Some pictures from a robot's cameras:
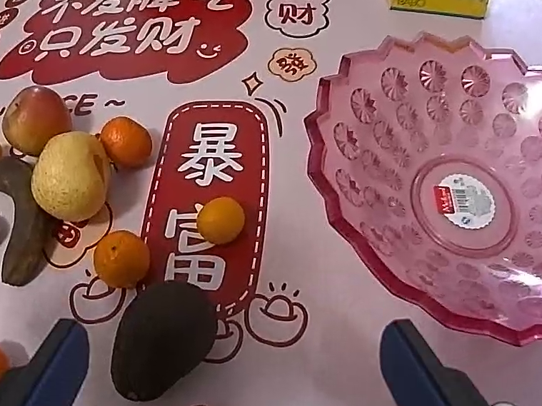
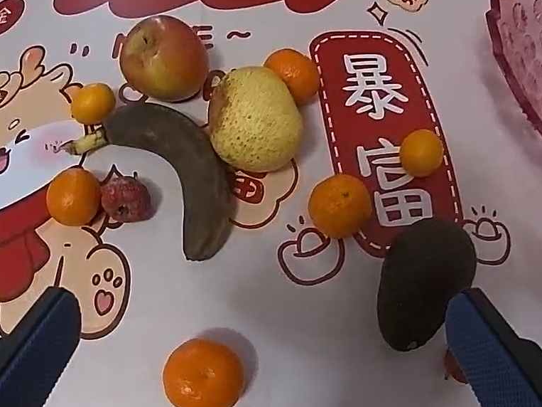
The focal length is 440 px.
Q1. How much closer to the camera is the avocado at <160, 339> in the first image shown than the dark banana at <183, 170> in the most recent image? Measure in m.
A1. 0.050 m

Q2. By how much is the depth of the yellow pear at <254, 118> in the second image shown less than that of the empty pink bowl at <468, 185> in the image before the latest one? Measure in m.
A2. 0.070 m

